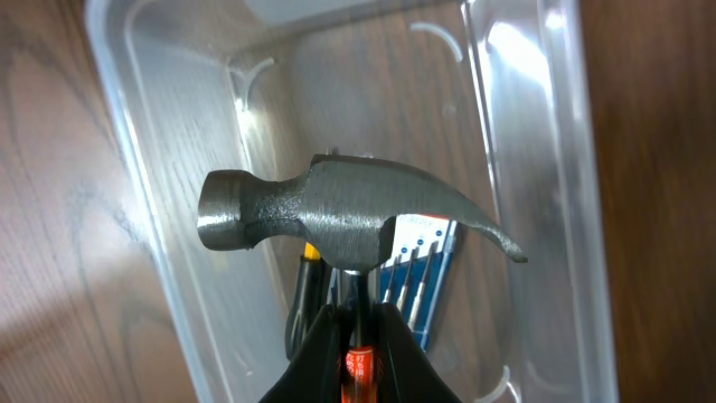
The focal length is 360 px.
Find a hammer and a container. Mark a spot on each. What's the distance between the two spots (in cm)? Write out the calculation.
Hammer: pixel (333, 207), depth ≈ 7.5 cm
Container: pixel (431, 84), depth ≈ 23.3 cm
Difference across the image ≈ 9.3 cm
Depth difference = 23.3 - 7.5 = 15.8 cm
Straight-line distance = √(difference across the image² + depth difference²) = √(9.3² + 15.8²) = 18.3 cm
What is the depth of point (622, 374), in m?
0.26
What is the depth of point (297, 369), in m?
0.06
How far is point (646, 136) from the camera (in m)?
0.23
